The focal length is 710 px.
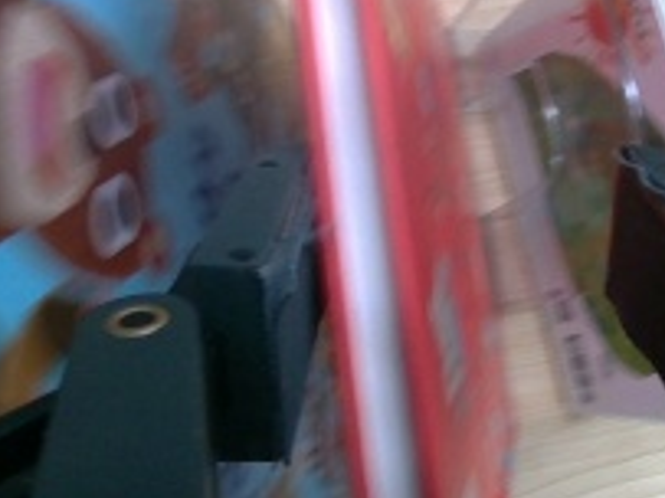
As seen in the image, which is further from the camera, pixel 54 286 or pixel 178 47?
pixel 178 47

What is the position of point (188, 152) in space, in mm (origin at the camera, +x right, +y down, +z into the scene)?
(-32, -22, 161)

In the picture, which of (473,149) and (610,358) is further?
(473,149)

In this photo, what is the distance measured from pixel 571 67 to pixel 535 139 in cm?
4.7

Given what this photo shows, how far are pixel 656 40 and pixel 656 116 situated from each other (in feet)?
0.078

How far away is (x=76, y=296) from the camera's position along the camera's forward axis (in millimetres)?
111

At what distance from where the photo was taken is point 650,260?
0.090 metres

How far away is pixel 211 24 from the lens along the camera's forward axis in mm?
189

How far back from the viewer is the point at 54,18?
11.7 cm

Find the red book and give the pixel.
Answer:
(394, 289)

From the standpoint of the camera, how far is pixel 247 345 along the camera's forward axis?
0.252ft

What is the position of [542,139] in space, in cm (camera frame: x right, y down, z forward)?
(8.8, -4.6, 28.9)

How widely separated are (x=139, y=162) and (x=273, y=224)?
0.063 m

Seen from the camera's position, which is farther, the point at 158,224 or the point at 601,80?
the point at 601,80

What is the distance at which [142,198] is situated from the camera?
5.35 inches

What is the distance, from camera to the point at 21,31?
0.356 ft

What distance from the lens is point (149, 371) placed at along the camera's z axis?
6.5 cm

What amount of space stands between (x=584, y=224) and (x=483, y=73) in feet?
0.342
